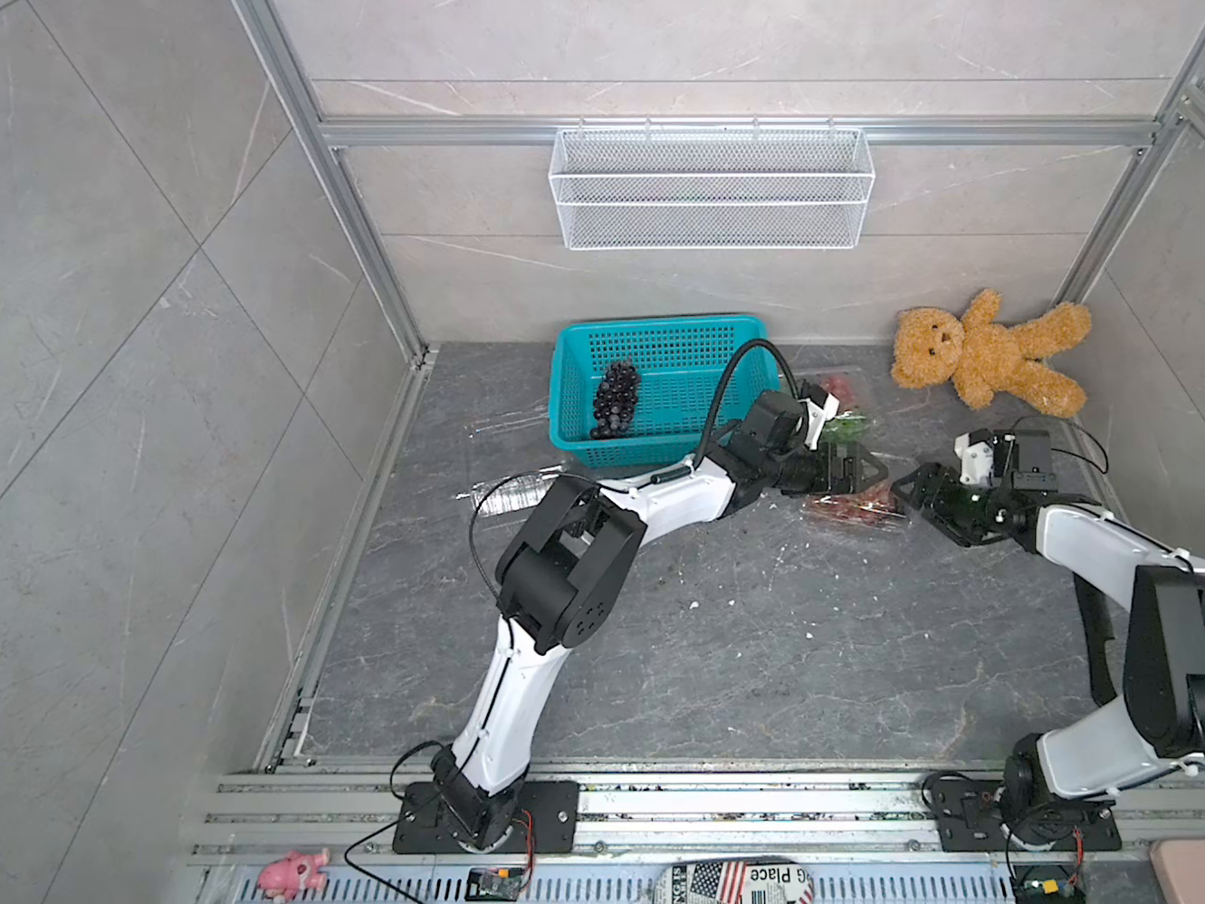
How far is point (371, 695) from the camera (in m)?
0.84
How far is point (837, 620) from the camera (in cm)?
90.2
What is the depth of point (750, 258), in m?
1.13
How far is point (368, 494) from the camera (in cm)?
109.3
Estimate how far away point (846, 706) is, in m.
0.84
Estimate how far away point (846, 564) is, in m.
0.96
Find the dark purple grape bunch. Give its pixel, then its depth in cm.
(614, 400), 110.7 cm
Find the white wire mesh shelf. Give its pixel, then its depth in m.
(610, 197), 0.900 m
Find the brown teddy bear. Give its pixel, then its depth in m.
(976, 350), 1.127 m
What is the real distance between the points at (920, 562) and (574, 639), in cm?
58.8
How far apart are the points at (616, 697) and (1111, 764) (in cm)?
54.1
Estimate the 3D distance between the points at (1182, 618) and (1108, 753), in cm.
16.9
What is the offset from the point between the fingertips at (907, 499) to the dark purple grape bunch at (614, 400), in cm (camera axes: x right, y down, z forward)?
-44.2, -14.2, 16.0
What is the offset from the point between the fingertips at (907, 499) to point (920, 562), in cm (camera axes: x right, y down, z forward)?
2.3, 9.3, 1.5
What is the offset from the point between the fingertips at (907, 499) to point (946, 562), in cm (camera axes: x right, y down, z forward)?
6.1, 9.4, 1.3
